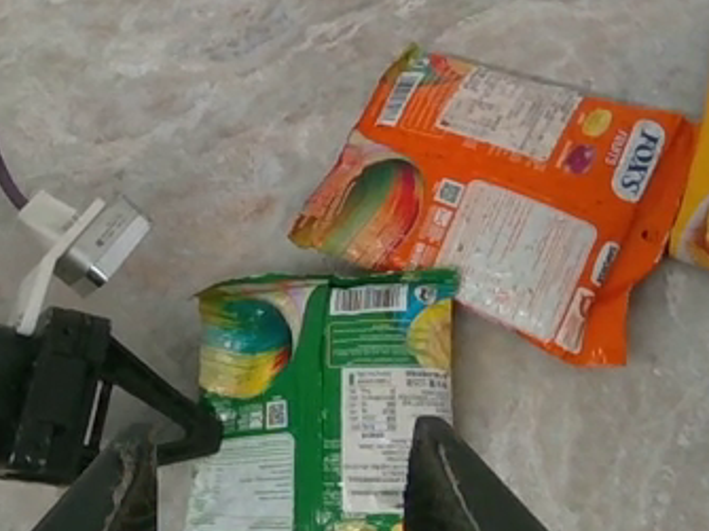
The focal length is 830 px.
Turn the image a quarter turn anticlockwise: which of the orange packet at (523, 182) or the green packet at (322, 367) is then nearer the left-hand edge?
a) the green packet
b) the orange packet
b
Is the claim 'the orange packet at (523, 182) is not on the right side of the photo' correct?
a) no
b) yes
a
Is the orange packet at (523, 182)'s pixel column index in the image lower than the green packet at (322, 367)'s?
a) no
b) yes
a
